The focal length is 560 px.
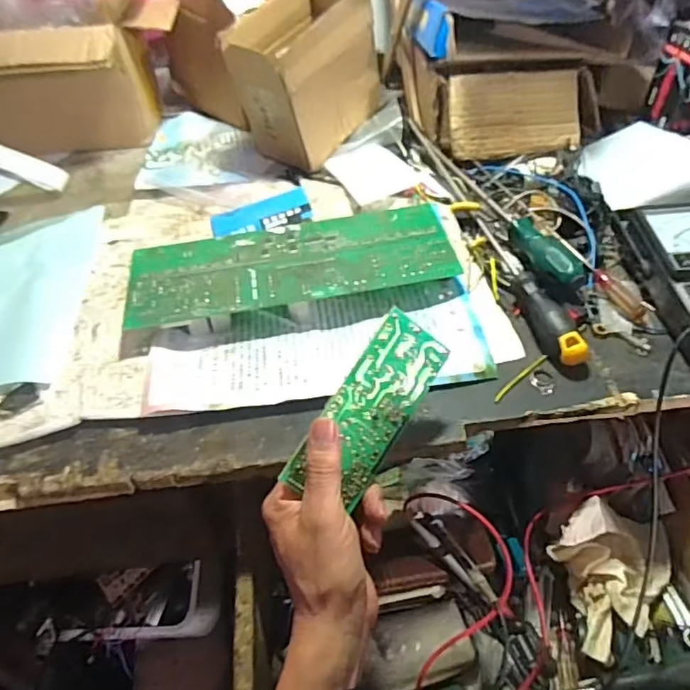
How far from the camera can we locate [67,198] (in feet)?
2.134

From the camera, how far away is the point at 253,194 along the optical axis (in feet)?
2.099

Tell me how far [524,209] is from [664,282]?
15.4cm

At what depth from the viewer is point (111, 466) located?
1.361 feet

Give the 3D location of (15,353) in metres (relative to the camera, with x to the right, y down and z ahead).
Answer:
(-0.299, 0.007, 0.512)

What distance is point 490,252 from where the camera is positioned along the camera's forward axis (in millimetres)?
544

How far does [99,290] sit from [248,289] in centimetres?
16.9

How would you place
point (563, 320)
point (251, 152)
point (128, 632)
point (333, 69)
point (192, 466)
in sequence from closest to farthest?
point (192, 466) < point (563, 320) < point (333, 69) < point (251, 152) < point (128, 632)

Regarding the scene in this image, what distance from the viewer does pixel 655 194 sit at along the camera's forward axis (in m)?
0.551

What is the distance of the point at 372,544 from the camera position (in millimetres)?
381

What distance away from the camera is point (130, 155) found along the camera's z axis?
716 mm

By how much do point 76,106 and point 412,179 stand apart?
412 millimetres

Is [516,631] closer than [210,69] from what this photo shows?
Yes

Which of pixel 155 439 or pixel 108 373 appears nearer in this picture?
pixel 155 439

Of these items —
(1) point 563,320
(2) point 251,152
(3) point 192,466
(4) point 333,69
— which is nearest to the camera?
(3) point 192,466

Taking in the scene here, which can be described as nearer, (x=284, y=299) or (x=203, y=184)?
(x=284, y=299)

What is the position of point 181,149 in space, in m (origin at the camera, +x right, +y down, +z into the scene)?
(-0.207, -0.247, 0.714)

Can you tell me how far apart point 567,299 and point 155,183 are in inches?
18.65

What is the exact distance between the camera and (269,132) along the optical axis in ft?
2.134

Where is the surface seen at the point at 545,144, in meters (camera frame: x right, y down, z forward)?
(0.214, -0.214, 0.602)

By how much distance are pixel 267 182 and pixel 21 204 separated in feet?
0.930

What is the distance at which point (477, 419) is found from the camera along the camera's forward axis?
1.405ft

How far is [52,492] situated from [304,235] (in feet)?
0.999
